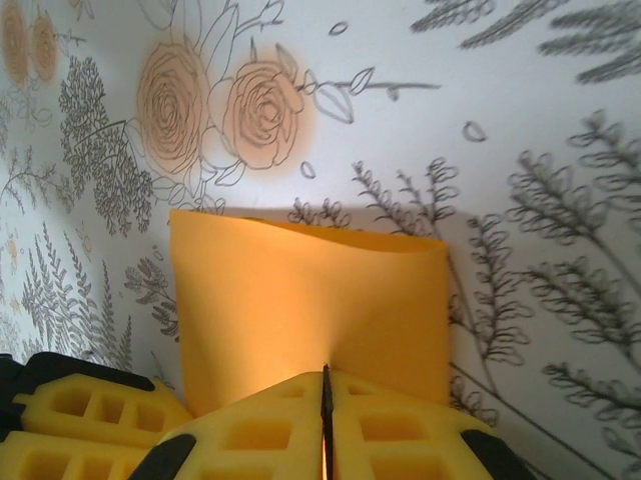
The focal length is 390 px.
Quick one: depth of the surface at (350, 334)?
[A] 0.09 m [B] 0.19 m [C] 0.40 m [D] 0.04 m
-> A
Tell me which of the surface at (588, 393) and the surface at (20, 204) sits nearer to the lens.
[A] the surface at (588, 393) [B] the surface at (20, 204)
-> A
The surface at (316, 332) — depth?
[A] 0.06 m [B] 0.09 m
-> B
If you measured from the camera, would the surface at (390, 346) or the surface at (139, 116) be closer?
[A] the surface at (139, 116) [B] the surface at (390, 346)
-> B
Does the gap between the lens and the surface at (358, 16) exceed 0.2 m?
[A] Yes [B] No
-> B
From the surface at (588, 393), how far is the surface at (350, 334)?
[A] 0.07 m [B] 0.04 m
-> B
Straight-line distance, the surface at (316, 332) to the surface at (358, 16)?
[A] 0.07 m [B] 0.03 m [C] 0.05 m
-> A
